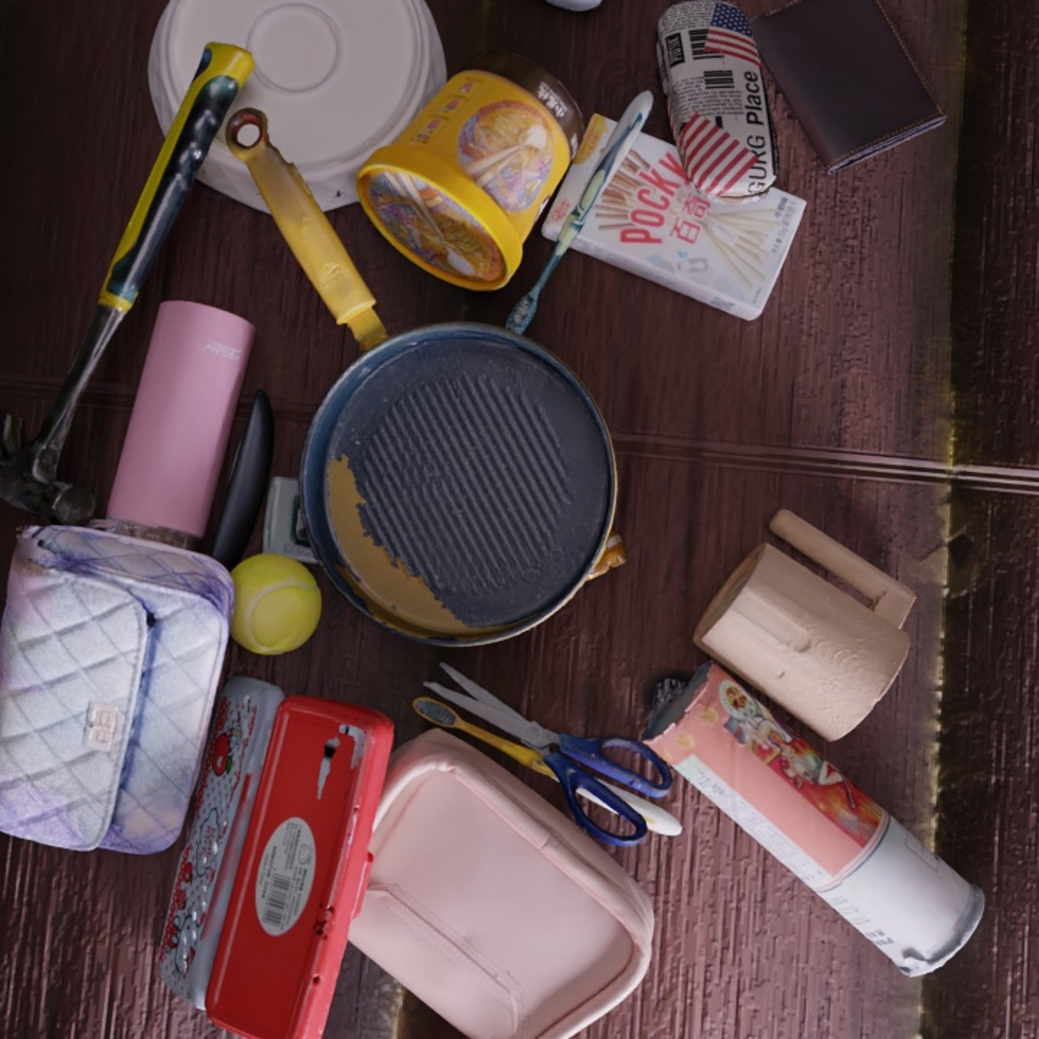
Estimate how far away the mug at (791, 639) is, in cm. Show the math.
Edge pixels: (736, 568), (894, 682)
Actual span across the view ≈ 12.4 cm
Span in the image = sqrt((894 - 736)^2 + (682 - 568)^2) = 195 px
Focal length ≈ 1320 px
Depth = focal length * actual span / span in the image = 1320 * 12.4 / 195 = 83.9 cm
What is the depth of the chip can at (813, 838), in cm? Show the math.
Edge pixels: (674, 695), (959, 948)
Actual span across the view ≈ 23.8 cm
Span in the image = sqrt((959 - 674)^2 + (948 - 695)^2) = 381 px
Depth = focal length * actual span / span in the image = 1320 * 23.8 / 381 = 82.5 cm
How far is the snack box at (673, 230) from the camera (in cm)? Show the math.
Edge pixels: (567, 172), (785, 263)
Actual span across the view ≈ 15.9 cm
Span in the image = sqrt((785 - 567)^2 + (263 - 172)^2) = 236 px
Depth = focal length * actual span / span in the image = 1320 * 15.9 / 236 = 88.9 cm
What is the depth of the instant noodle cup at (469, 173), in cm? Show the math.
Edge pixels: (519, 57), (415, 265)
Actual span across the view ≈ 15.1 cm
Span in the image = sqrt((519 - 415)^2 + (265 - 57)^2) = 233 px
Depth = focal length * actual span / span in the image = 1320 * 15.1 / 233 = 85.5 cm
